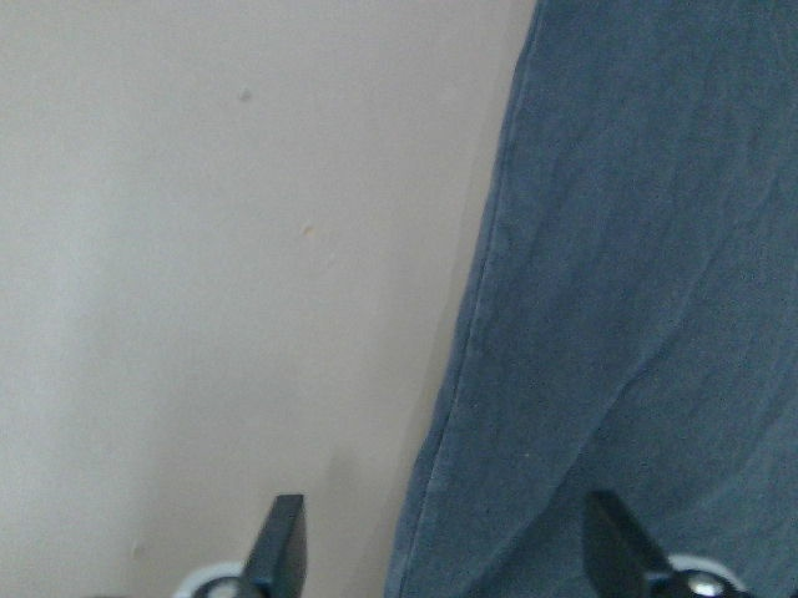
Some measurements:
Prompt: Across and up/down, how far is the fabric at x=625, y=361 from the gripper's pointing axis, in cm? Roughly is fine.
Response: Right by 7 cm, then up by 3 cm.

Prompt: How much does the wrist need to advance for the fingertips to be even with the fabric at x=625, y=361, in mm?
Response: 53 mm.

